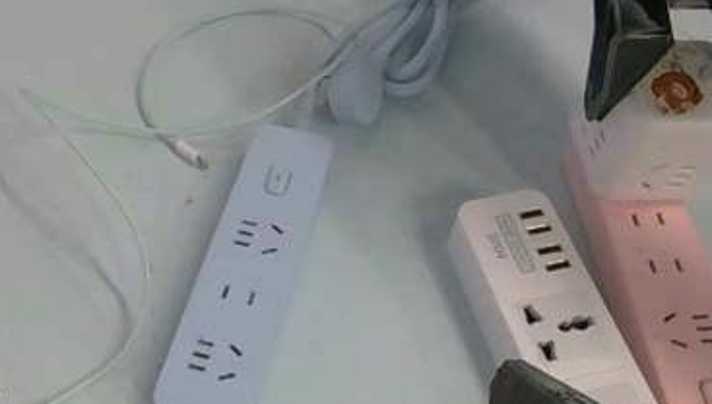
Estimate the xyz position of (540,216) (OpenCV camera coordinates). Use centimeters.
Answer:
(9.0, 0.8, 43.0)

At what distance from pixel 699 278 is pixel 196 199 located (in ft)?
0.840

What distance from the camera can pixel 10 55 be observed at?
509 millimetres

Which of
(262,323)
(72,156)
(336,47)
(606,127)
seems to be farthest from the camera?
(336,47)

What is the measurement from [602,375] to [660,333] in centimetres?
4.0

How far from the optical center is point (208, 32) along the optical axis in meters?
0.537

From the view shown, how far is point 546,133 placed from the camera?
0.508 metres

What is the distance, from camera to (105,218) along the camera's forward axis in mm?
442

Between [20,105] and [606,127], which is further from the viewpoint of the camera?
[20,105]

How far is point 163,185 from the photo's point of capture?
0.459 meters

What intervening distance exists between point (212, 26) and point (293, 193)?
0.545ft

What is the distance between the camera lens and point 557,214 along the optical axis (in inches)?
18.56

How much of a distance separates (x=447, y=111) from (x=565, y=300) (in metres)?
0.155

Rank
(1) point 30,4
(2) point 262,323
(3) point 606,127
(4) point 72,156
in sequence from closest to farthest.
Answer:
(2) point 262,323
(3) point 606,127
(4) point 72,156
(1) point 30,4

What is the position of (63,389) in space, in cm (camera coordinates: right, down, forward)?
(-13.9, 8.9, 37.8)

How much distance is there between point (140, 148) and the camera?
0.474 meters

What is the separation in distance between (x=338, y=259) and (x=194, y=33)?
0.625 feet

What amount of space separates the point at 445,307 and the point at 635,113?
0.414 feet

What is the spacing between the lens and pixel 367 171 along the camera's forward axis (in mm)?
478

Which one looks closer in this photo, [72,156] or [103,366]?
[103,366]

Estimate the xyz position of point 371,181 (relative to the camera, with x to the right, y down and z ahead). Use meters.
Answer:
(0.007, -0.011, 0.474)

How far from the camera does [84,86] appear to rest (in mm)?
499

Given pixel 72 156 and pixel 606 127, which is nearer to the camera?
pixel 606 127
